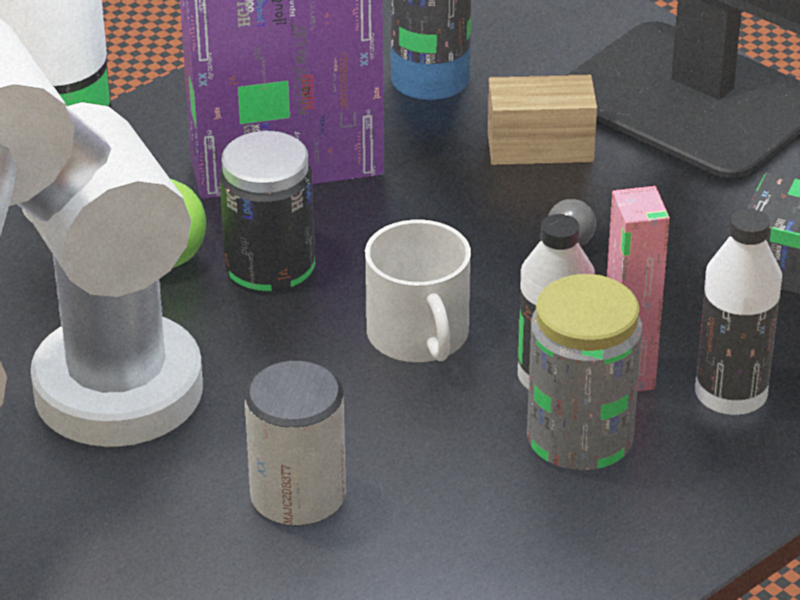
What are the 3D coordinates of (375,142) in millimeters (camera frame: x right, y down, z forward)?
(-22, -142, 2196)

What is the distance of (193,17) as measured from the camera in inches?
81.58

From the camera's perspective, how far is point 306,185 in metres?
2.039

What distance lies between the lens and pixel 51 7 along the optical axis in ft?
6.600

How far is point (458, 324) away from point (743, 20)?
83.84 inches

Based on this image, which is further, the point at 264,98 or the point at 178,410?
the point at 264,98

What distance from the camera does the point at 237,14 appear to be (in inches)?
81.88

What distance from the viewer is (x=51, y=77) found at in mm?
2054

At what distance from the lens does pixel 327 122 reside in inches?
85.45

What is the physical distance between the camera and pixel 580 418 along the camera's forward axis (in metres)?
1.875

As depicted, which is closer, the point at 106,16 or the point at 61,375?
the point at 61,375

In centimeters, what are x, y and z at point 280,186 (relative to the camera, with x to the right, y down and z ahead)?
(-9.9, -9.4, 202.0)

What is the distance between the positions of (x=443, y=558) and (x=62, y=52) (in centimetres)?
54.8

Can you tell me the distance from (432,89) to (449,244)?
315 mm

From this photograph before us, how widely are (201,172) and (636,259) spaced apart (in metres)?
0.461

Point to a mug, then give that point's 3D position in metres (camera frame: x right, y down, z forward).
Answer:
(417, 307), at (0.014, 0.006, 1.982)

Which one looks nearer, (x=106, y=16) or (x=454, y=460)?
(x=454, y=460)

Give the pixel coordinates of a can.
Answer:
(296,442)

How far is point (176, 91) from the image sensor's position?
232.6 centimetres
